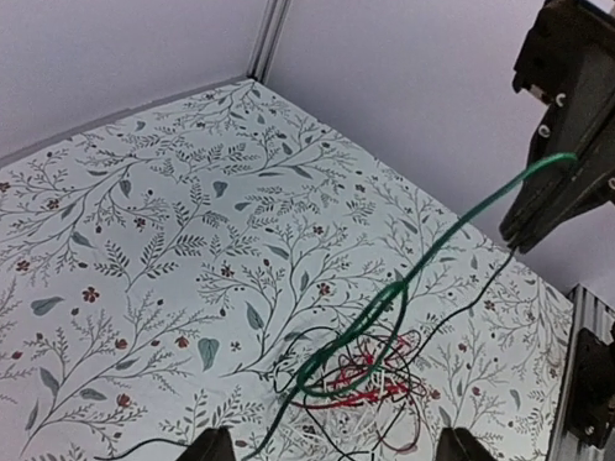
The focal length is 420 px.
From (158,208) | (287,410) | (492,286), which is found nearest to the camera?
(287,410)

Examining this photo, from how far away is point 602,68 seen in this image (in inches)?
4.65

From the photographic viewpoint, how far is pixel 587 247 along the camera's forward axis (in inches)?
23.60

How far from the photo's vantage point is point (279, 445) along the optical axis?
0.319 m

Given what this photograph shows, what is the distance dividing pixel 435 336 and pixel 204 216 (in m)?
0.298

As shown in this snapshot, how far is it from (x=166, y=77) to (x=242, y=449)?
55.9 centimetres

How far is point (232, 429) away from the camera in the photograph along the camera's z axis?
12.48 inches

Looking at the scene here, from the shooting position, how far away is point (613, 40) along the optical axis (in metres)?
0.120

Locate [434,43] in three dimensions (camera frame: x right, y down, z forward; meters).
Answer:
(0.197, -0.297, 0.602)

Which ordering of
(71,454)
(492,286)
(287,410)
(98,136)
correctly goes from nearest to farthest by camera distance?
(71,454) → (287,410) → (98,136) → (492,286)

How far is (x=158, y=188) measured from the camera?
19.06 inches

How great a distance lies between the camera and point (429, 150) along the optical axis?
27.21 inches

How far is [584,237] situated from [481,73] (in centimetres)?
32.2

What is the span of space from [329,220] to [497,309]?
0.255 m

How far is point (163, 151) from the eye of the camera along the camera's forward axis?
53.6 centimetres

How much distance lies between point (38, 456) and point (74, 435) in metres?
0.035

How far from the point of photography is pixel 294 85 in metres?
0.787

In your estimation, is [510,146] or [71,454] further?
[510,146]

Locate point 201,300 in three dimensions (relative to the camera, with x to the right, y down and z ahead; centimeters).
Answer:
(-10.3, 6.8, 39.7)

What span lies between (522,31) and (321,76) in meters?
0.369

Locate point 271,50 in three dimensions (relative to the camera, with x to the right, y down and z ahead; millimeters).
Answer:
(-74, -351, 770)

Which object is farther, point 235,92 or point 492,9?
point 235,92

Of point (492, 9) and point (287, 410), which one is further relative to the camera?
point (492, 9)
